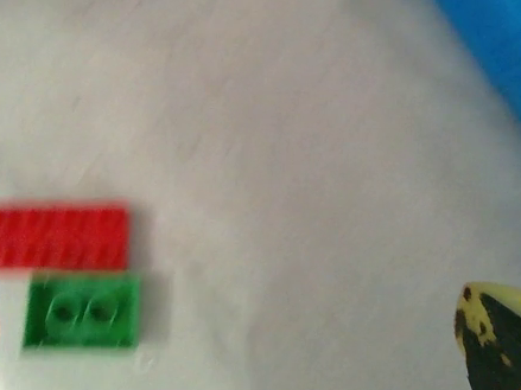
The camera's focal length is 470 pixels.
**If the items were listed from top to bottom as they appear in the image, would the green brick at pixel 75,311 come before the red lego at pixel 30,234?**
no

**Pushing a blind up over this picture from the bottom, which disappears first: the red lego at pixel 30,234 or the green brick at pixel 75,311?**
the green brick

